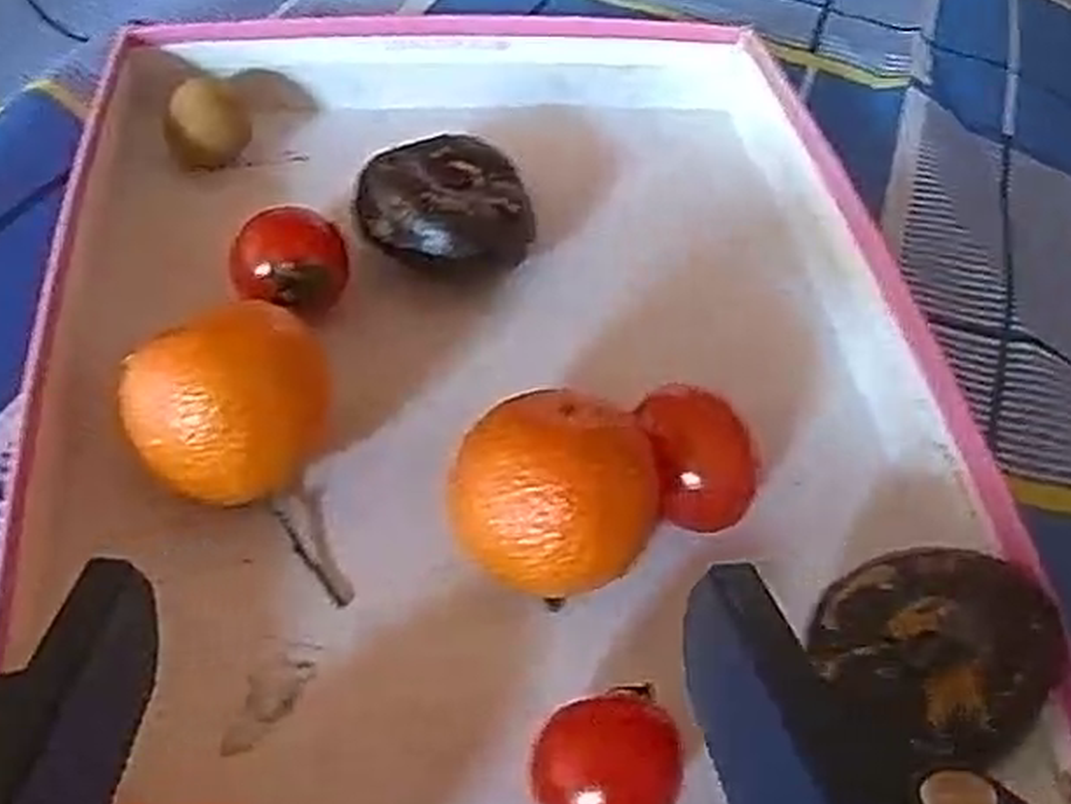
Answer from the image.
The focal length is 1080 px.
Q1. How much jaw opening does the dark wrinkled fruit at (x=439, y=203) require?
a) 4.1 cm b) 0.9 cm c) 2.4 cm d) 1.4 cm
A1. a

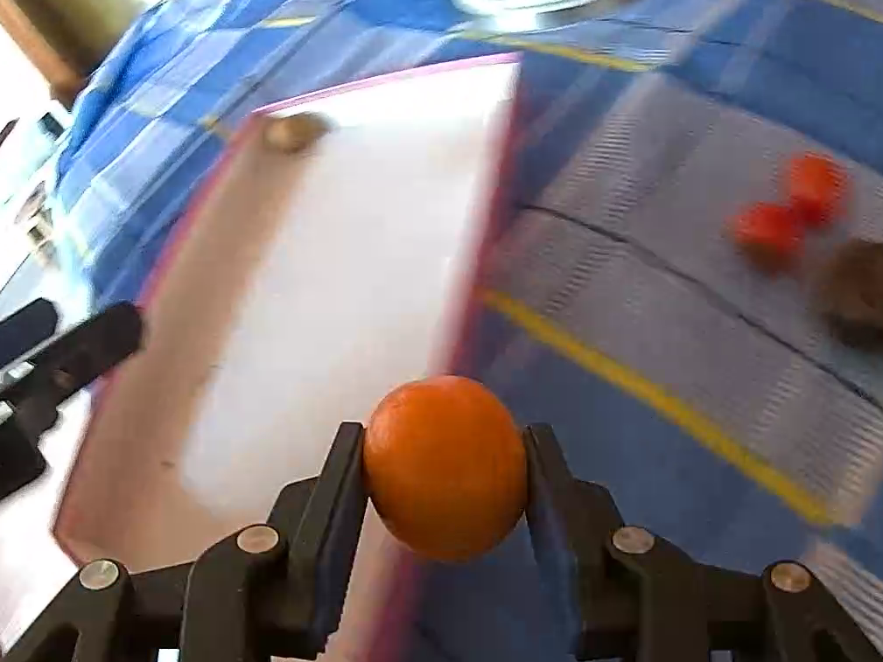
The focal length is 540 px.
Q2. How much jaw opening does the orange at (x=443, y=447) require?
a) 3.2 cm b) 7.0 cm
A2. a

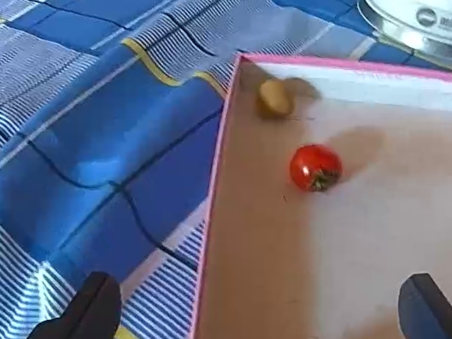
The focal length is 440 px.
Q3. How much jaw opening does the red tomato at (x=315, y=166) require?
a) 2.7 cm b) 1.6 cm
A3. a

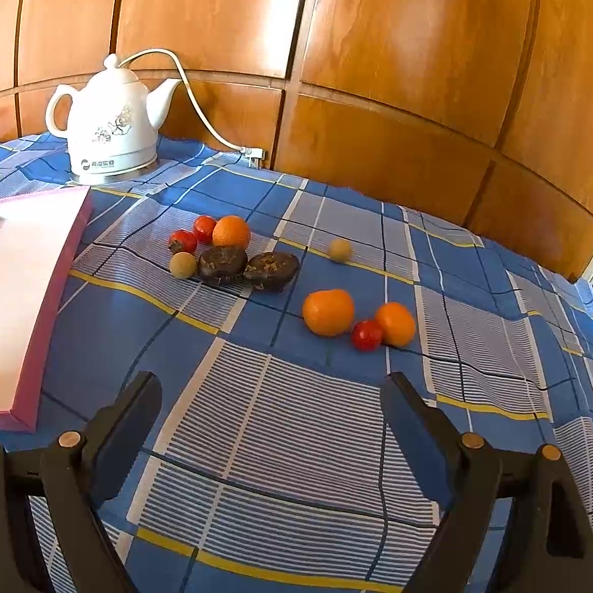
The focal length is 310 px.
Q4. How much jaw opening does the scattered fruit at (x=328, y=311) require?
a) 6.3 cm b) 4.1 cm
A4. b

